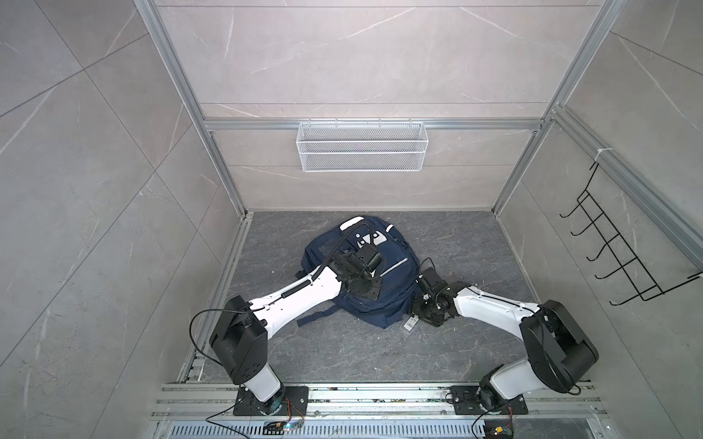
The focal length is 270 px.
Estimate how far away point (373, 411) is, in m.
0.741
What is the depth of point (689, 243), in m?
0.525
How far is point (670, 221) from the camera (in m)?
0.554
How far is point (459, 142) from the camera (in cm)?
101.0
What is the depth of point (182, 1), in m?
0.695
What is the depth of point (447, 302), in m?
0.656
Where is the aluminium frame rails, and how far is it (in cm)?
(561, 118), 84.2 cm
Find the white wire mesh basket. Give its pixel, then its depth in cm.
(319, 151), 95.6 cm
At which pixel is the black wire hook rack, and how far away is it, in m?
(646, 288), 0.591 m
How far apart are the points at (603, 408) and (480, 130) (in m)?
0.925
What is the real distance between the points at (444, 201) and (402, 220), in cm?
21.8
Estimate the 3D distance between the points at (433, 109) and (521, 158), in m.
0.426
